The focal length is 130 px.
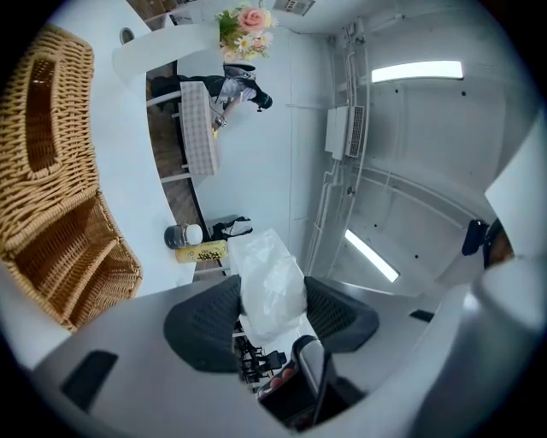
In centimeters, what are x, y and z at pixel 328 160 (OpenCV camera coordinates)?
(129.7, -130.0, 278.6)

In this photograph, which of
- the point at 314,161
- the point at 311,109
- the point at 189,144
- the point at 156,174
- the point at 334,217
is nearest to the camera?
the point at 156,174

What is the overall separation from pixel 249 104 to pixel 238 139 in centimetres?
64.8

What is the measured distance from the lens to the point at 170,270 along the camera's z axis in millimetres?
309

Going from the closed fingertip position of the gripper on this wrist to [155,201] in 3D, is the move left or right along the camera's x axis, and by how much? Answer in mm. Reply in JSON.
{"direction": "left", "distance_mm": 348}

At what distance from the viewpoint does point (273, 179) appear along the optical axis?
266.7cm

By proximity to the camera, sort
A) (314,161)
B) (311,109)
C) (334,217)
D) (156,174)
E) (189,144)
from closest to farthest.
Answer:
(156,174) → (189,144) → (311,109) → (314,161) → (334,217)

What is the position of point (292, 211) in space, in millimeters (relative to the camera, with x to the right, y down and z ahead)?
(476, -89, 3213)

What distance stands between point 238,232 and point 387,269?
2.73 meters

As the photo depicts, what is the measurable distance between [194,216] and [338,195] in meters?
3.13

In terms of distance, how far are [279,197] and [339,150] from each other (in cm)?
157.0

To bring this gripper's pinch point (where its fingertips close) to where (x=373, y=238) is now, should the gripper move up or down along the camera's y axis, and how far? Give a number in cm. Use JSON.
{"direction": "down", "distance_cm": 45.7}

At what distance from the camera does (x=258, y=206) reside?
287.2 centimetres

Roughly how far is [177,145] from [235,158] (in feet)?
3.53

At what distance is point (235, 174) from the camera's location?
7.862ft

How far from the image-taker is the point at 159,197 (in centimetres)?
31.3

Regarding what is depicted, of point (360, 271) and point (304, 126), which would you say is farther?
point (360, 271)

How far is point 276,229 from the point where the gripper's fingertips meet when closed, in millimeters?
3235

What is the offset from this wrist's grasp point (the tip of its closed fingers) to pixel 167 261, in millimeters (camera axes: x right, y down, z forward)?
(-323, 84, 198)

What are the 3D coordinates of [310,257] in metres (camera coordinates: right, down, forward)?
(1.111, 1.263, 3.704)

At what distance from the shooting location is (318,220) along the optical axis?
121.04 inches

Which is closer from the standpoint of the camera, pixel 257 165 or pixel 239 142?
pixel 239 142

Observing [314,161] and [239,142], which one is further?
[314,161]

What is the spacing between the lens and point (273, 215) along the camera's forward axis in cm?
308.8

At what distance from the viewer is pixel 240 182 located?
8.220ft

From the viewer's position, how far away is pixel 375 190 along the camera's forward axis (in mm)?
2205

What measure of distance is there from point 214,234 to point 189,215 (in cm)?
57.5
